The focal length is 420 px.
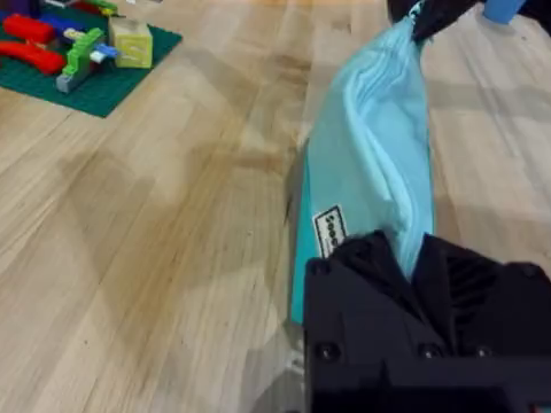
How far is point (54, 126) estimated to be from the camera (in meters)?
0.302

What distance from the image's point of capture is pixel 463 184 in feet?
1.201

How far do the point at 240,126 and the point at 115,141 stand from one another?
0.323ft

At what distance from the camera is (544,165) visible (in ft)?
1.388

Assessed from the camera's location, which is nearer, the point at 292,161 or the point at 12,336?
the point at 12,336

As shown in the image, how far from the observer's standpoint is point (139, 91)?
1.164 ft

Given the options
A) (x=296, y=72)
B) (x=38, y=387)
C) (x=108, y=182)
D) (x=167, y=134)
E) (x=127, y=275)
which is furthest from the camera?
(x=296, y=72)

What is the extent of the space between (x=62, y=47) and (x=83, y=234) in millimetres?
197

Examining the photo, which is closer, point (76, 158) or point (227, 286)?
point (227, 286)

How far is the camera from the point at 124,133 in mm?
314

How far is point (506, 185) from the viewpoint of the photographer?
1.249 ft

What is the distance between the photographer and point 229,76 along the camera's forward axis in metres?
0.404

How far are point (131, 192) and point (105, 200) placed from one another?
0.017 metres

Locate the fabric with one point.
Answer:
(375,161)

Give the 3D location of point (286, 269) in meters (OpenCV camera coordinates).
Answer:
(0.007, 0.039, 0.257)

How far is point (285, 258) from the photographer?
26.2cm

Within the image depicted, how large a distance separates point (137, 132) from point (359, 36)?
0.364m

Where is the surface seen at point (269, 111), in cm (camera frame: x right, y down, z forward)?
(-0.5, -8.5, 37.6)
